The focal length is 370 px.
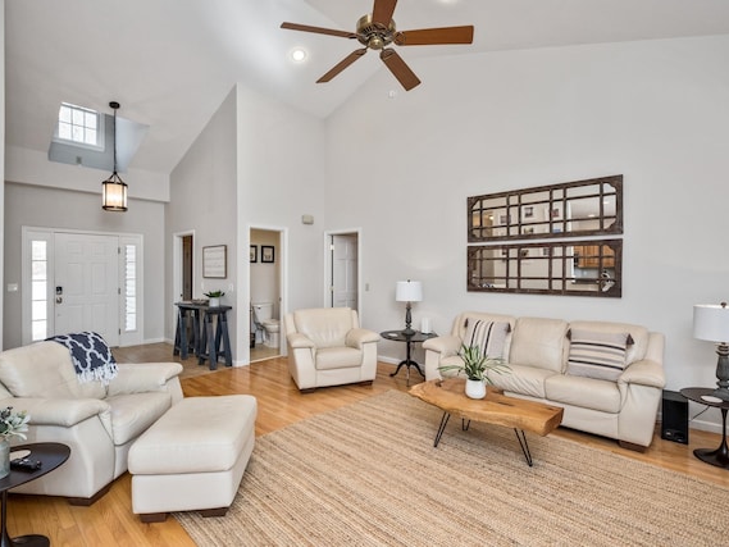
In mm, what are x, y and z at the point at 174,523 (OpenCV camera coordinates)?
(-1012, 1333, 1998)

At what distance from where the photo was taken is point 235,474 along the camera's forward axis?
2093mm

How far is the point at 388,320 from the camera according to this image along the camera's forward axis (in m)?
5.37

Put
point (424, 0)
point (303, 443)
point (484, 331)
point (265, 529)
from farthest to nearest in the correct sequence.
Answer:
point (484, 331)
point (424, 0)
point (303, 443)
point (265, 529)

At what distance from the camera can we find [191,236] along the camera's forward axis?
6.48 metres

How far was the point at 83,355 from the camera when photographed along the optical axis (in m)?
2.74

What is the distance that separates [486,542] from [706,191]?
3.29m

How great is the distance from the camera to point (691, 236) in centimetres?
319

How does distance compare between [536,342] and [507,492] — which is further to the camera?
[536,342]

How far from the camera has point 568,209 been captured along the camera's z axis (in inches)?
149

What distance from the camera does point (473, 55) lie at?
4.49 m

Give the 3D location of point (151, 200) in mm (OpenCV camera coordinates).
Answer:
(-3768, -1293, 6635)

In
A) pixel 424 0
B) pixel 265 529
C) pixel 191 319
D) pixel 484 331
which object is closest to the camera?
pixel 265 529

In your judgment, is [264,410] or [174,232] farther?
[174,232]

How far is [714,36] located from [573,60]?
3.47 feet

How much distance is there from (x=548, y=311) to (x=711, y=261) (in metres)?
1.36

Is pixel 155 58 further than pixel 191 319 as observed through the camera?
No

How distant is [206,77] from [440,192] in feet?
11.5

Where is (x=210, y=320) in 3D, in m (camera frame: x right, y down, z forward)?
(-2.14, 0.66, 5.22)

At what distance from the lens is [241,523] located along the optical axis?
6.52ft

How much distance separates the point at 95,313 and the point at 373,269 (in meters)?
4.68

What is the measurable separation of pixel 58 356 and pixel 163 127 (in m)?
4.32

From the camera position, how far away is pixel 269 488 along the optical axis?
7.51 feet
